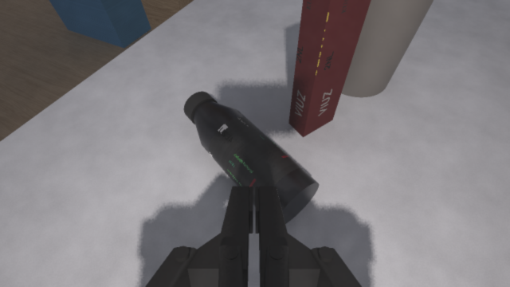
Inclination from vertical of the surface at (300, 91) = 0 degrees
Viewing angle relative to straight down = 37 degrees
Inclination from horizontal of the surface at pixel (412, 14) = 88 degrees
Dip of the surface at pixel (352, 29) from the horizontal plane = 90 degrees
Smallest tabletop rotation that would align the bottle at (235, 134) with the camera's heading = 37 degrees
